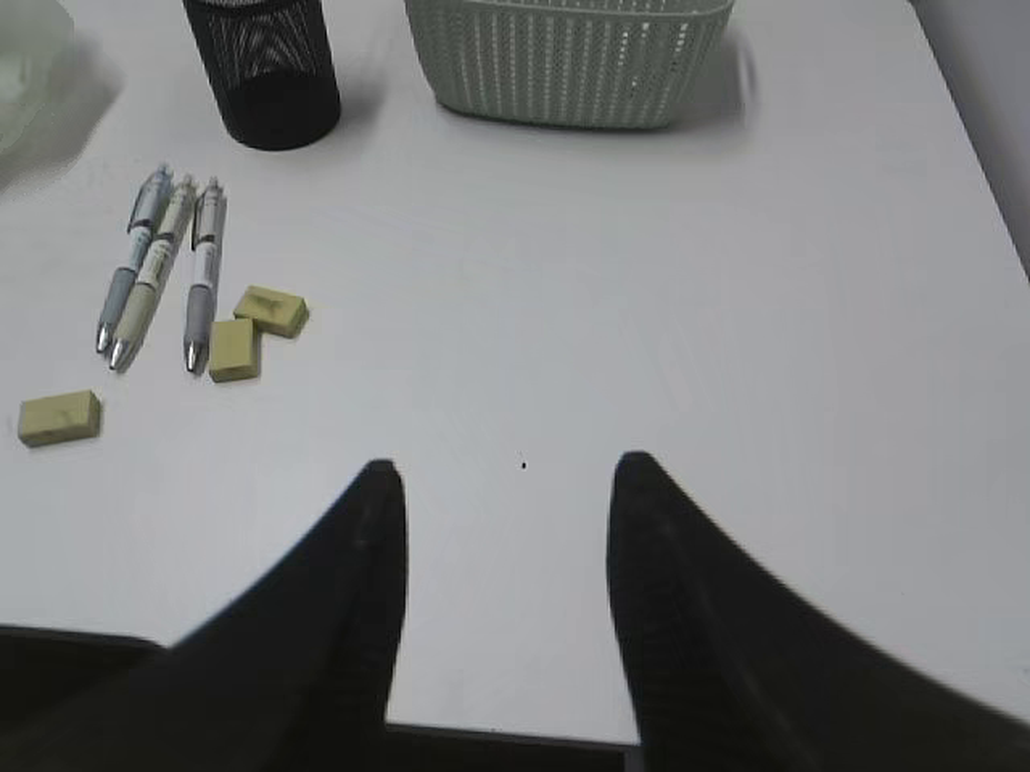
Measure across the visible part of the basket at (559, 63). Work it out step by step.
Real span ≈ 16.5 cm
Edge pixels: (422, 64), (702, 64)
Span in pixels = 702 - 422 = 280 px
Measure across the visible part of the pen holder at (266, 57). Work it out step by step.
Real span ≈ 7.1 cm
Edge pixels: (209, 80), (330, 56)
Span in pixels = √((330 - 209)² + (80 - 56)²) = 123 px
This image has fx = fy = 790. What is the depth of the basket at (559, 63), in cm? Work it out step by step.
Distance from the camera = focal length · real span / span in pixels = 790 · 16.5 / 280 = 46.6 cm
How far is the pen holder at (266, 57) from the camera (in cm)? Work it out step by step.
Distance from the camera = focal length · real span / span in pixels = 790 · 7.1 / 123 = 45.6 cm
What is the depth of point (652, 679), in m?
0.097
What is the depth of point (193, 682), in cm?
6.6
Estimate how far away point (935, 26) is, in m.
0.578
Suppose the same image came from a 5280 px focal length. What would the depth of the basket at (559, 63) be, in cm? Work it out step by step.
Distance from the camera = focal length · real span / span in pixels = 5280 · 16.5 / 280 = 311.1 cm
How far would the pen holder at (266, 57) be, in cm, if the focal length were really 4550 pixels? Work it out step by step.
Distance from the camera = focal length · real span / span in pixels = 4550 · 7.1 / 123 = 262.6 cm
